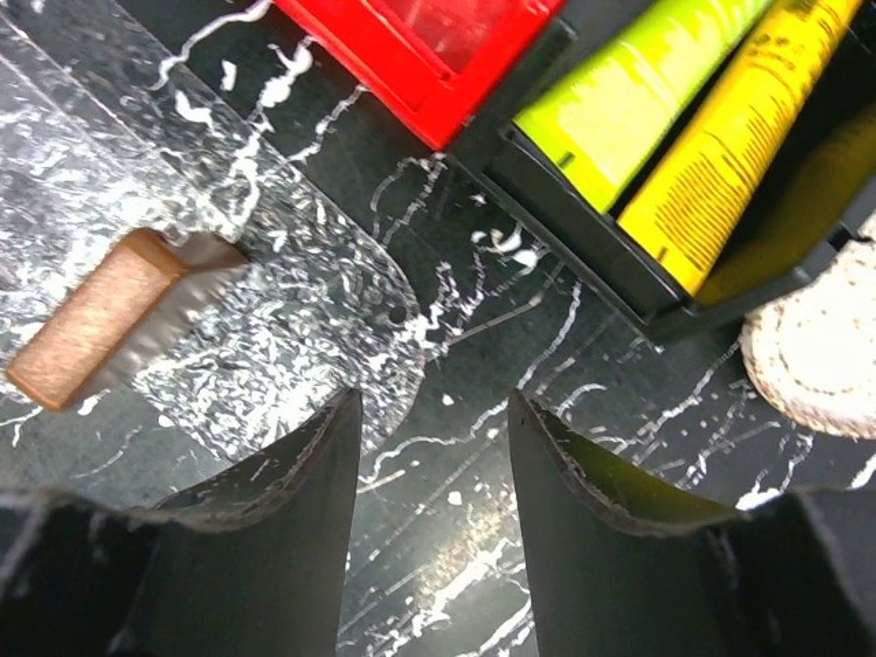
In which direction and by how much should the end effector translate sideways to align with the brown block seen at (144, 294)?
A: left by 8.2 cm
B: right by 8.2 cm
A: left by 8.2 cm
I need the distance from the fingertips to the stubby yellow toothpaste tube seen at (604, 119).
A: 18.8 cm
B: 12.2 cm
B: 12.2 cm
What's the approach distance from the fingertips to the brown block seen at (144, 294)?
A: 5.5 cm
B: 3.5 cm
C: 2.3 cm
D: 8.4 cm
C: 2.3 cm
